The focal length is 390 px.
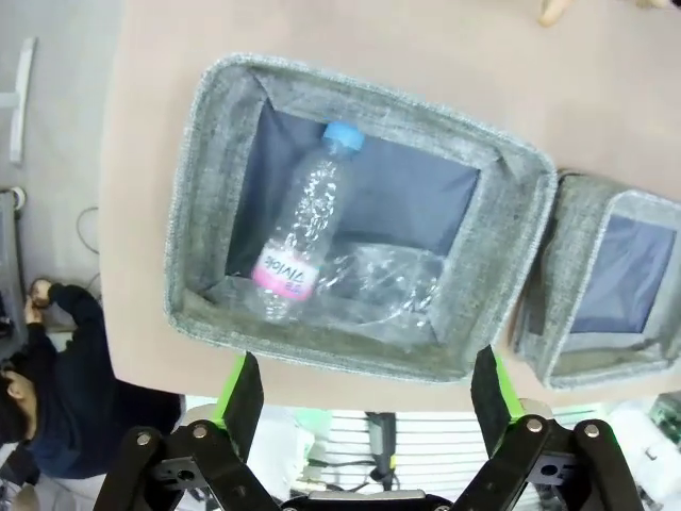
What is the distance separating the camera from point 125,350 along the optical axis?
38.5 centimetres

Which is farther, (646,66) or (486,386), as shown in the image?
(646,66)

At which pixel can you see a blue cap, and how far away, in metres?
(344, 135), 0.309 metres

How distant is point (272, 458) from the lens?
0.498 m

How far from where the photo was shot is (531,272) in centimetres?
38.0

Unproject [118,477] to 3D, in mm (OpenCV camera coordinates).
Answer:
(-60, 57, 77)

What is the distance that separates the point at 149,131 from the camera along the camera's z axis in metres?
0.311

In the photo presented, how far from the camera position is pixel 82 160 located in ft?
3.591

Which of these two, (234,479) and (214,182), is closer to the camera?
(234,479)

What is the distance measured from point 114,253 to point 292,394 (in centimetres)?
24.7

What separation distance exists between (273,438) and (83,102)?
4.069ft

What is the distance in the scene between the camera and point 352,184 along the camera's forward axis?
0.339 meters

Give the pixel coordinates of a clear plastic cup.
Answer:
(388, 289)

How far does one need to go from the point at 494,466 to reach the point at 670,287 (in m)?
0.545

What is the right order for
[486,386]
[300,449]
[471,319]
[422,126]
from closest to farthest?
[486,386]
[422,126]
[471,319]
[300,449]

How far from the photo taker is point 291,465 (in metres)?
0.521

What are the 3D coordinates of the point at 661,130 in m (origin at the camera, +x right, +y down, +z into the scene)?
(0.397, -0.165, 0.347)

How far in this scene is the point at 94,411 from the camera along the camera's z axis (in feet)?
2.615

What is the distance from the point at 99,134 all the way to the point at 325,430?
1167mm
